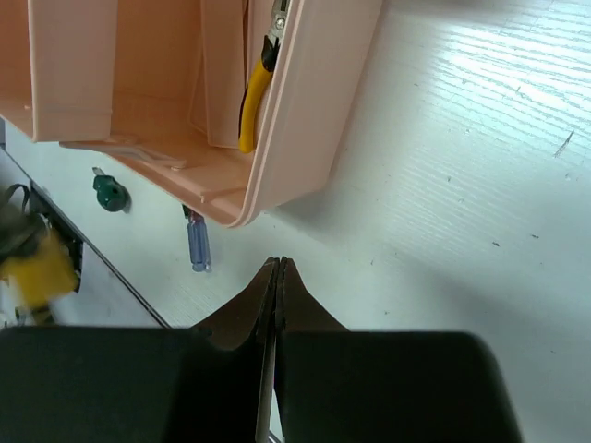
Q: How far off is the spot at pixel (203,256) from whoever took this picture? Don't use digits.
A: four hundred three millimetres
Q: Report the depth value at the spot at pixel (174,104). Don't use digits.
A: three hundred sixty-one millimetres
Q: Range to the spot at pixel (172,318)? Don't use digits.
A: four hundred eighty-one millimetres
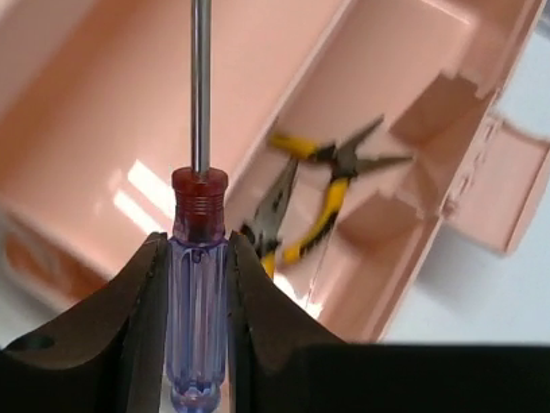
Q: How far off is the spot at pixel (341,282) from whoever took this picture? Don't use digits.
A: four hundred twenty millimetres
Q: Report the depth value at the spot at pixel (243,184). Don't use digits.
A: four hundred twenty-eight millimetres
Q: Range to the spot at pixel (146,408)? Don't use digits.
A: eighty-seven millimetres
